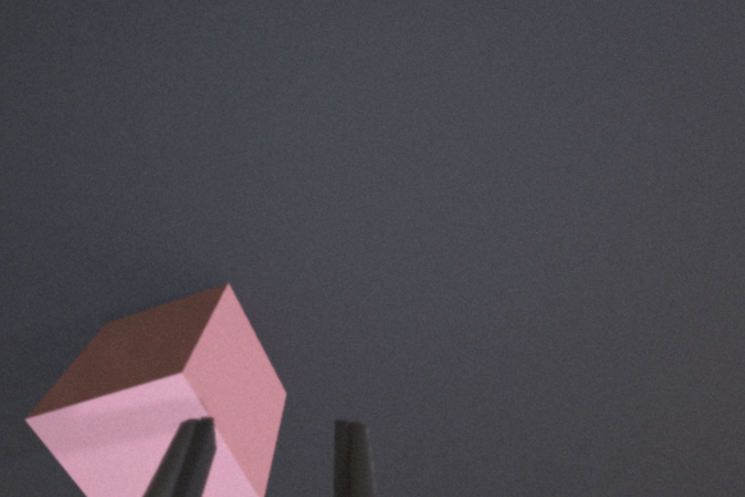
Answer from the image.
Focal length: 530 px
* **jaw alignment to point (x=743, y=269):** 0.113m right and 0.011m up
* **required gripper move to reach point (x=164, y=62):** 0.028m left, 0.059m up and 0.054m forward
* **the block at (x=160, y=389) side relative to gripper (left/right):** left
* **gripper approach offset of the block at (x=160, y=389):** 0.017m
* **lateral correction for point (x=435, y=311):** right
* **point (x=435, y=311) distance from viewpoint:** 0.144m
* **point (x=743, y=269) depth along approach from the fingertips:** 0.050m
